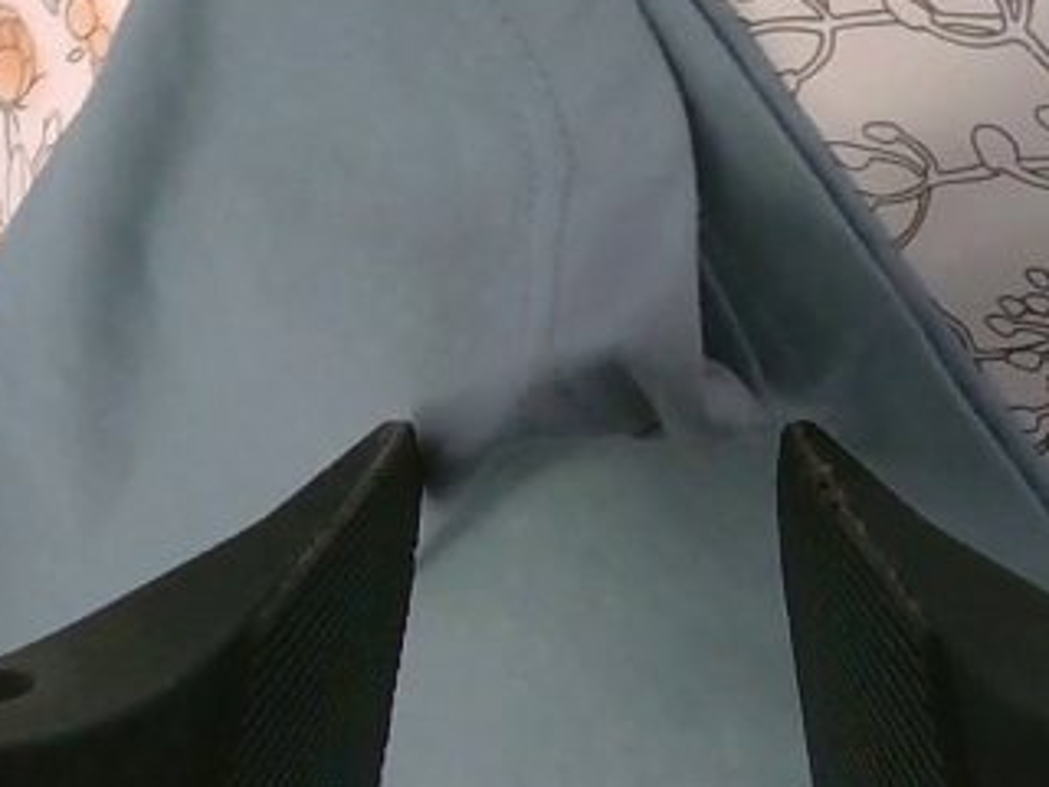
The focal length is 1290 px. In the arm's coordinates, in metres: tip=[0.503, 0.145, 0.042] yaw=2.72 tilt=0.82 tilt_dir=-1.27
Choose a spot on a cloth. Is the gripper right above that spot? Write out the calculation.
Cloth: pixel (434, 152)
Spot straight below the gripper: (676, 410)
Gap right in the image ~ -0.042 m
Gap up in the image ~ 0.027 m
Image right, in the arm's axes = (cos(yaw), sin(yaw)) = (cos(2.72), sin(2.72)) = (-0.912, 0.409)
Image up, in the arm's axes = (-sin(yaw), cos(yaw)) = (-0.409, -0.912)
Move = gap right * image right + gap up * image up = -0.042 * (-0.912, 0.409) + 0.027 * (-0.409, -0.912) = (0.027, -0.042) m
Target = tip + move = (0.503, 0.145) + (0.027, -0.042) = (0.530, 0.103) m
Distance to move = sqrt(0.027**2 + (-0.042)**2) = 0.050 m
Lined up (within 0.02 m)? 0.050 >= 0.02, so no
